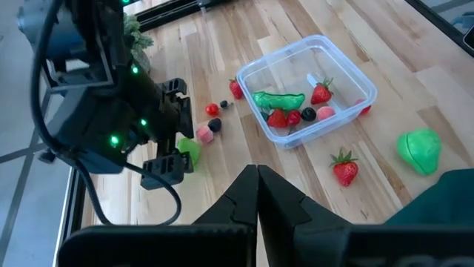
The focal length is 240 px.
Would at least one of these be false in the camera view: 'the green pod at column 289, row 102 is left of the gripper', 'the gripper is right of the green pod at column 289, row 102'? Yes
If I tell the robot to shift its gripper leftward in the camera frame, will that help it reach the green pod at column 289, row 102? No
